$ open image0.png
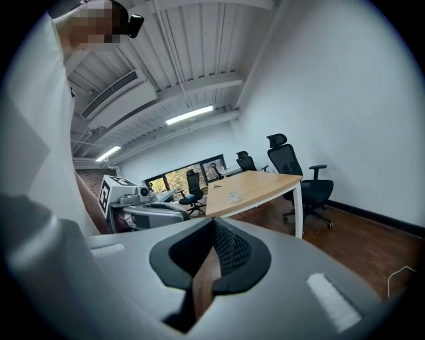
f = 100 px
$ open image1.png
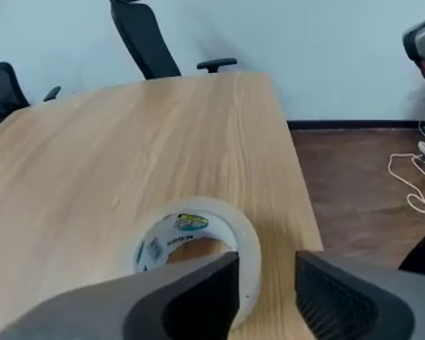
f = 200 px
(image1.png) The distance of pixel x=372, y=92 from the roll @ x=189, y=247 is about 1.71 meters.
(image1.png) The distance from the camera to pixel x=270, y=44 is 1.09 meters.
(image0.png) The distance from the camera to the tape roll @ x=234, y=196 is 0.71 meters.
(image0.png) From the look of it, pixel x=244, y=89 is 2.03 meters from the camera.
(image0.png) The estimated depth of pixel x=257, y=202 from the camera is 0.65 meters.
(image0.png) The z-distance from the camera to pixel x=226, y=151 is 3.81 meters.
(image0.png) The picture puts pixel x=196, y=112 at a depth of 2.15 meters.
